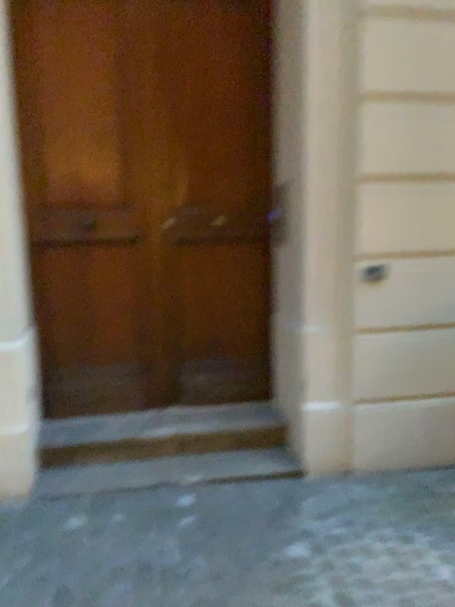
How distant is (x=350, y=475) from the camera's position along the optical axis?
307cm

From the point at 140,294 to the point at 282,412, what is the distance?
3.47 ft

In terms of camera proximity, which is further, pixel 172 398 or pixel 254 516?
pixel 172 398

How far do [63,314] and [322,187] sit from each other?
1565 mm

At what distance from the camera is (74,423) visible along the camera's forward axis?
3.13m

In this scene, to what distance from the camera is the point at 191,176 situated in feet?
10.9

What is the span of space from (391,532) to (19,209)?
2.20 m

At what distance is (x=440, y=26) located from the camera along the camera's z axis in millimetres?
2826

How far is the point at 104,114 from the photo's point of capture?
317 centimetres

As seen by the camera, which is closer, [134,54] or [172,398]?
[134,54]

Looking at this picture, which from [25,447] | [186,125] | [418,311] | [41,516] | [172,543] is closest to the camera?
[172,543]

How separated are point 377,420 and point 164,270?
1433 mm

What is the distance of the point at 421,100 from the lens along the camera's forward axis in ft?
9.45

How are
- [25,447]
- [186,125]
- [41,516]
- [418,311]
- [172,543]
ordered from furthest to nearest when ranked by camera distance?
[186,125] → [418,311] → [25,447] → [41,516] → [172,543]

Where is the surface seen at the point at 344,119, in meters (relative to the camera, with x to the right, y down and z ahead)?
(0.57, -0.89, 2.88)

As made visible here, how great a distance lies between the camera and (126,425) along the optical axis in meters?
3.19

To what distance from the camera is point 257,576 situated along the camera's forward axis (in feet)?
7.16

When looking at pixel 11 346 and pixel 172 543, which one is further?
pixel 11 346

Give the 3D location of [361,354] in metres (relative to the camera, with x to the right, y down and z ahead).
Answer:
(0.69, 0.27, 3.04)

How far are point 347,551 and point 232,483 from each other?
73 centimetres

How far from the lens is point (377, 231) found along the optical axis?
116 inches

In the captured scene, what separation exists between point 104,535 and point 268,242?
184 centimetres

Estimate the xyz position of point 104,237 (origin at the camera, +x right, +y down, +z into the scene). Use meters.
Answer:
(-0.69, -0.37, 3.26)
